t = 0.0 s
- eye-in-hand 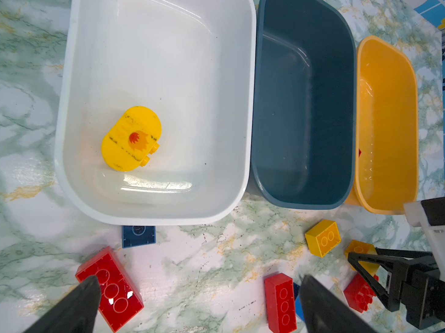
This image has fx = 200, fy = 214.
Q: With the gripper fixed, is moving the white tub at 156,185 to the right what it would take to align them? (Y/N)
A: Y.
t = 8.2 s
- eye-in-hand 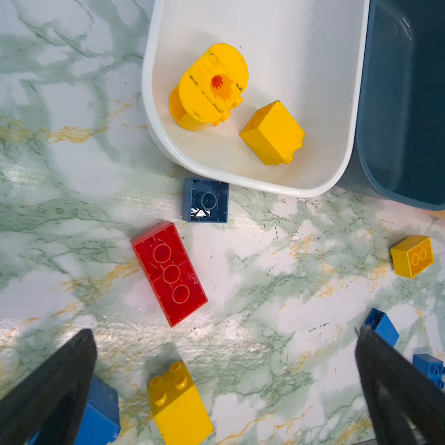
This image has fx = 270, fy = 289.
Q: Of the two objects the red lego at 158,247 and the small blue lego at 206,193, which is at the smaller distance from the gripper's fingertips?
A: The red lego.
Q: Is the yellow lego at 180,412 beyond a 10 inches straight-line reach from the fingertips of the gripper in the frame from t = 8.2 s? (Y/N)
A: N.
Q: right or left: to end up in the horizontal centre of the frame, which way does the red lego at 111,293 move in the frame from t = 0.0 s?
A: Right.
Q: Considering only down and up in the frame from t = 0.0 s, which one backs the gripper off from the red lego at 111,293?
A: Up.
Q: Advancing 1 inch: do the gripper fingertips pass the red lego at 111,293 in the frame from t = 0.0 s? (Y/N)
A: N.
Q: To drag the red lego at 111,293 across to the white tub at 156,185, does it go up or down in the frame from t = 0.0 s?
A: Up.
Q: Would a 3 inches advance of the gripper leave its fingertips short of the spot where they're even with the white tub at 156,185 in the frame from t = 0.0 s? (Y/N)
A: Y.
